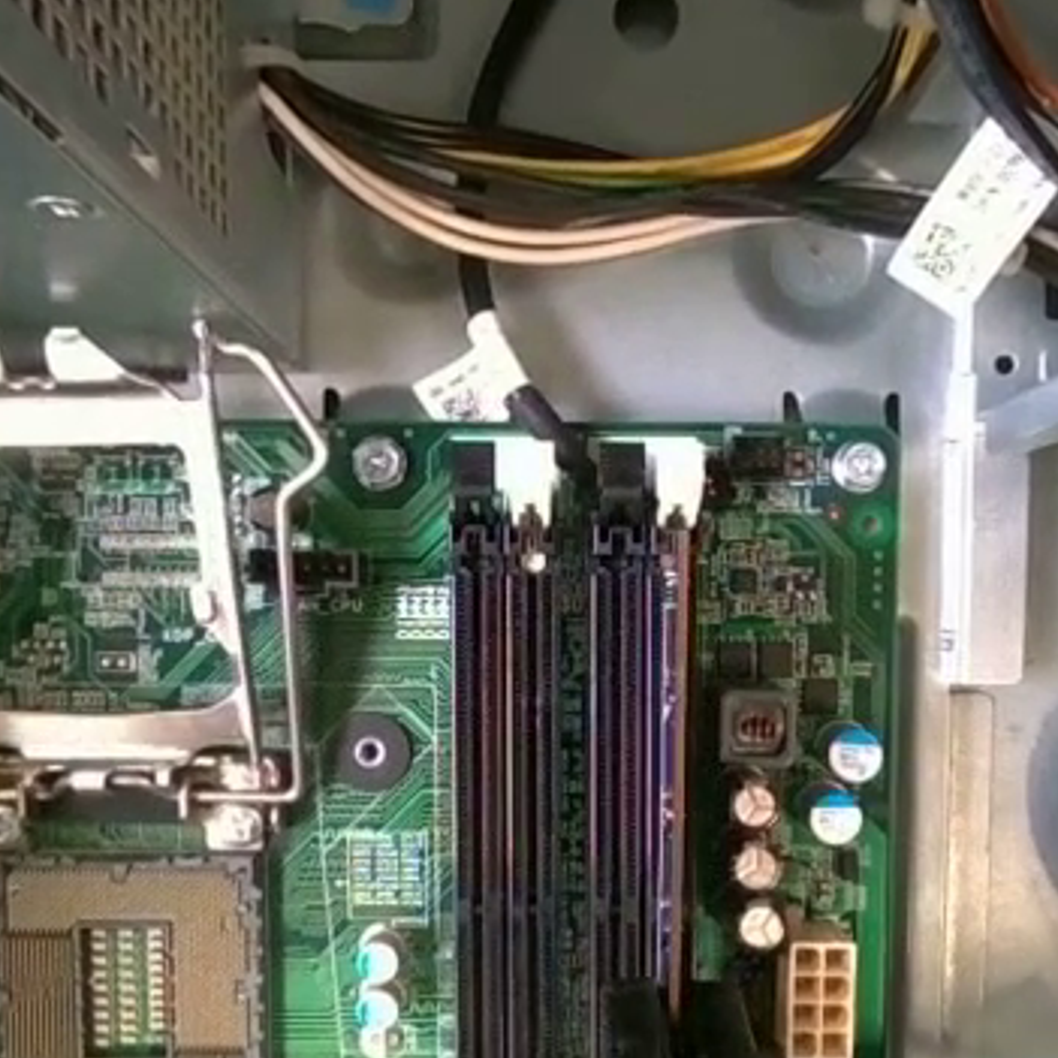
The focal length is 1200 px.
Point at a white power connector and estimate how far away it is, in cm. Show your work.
Pixel: (821, 1005)
Edges: (779, 1003), (854, 1003)
Size in pixels = 854 - 779 = 75 px
Physical size ≈ 1.1 cm
Distance = focal length · physical size / size in pixels = 1200 · 1.1 / 75 = 17.6 cm
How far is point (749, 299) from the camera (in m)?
0.19
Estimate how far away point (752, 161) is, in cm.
17.5
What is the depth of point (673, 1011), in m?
0.16
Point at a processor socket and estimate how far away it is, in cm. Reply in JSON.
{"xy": [122, 993], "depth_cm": 18.2}
